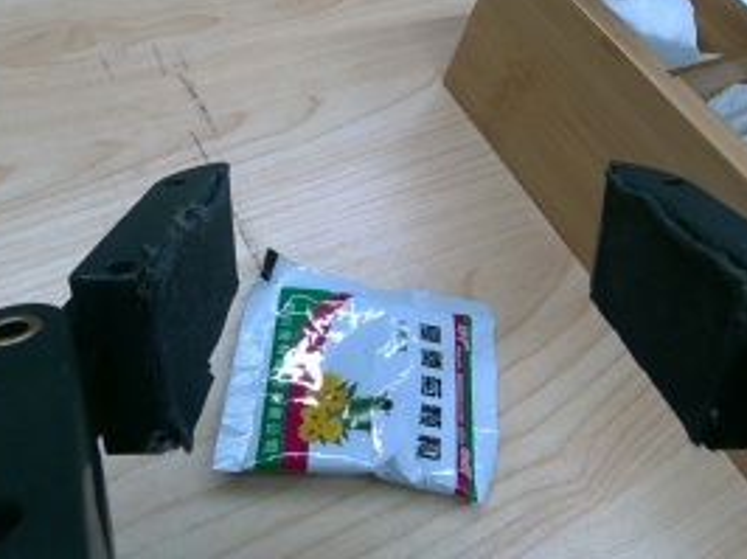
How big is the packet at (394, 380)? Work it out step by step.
Real size ~ 8.0 cm
Edges: (233, 361), (495, 392)
Size in the image = sqrt((495 - 233)**2 + (392 - 361)**2) = 264 px
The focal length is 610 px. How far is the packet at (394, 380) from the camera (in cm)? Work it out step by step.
Distance = focal length * real size / size in the image = 610 * 8.0 / 264 = 18.5 cm
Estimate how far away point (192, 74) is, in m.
0.241
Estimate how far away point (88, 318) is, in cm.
7.3
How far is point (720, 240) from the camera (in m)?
0.078
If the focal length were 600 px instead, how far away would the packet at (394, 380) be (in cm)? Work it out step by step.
Distance = focal length * real size / size in the image = 600 * 8.0 / 264 = 18.2 cm
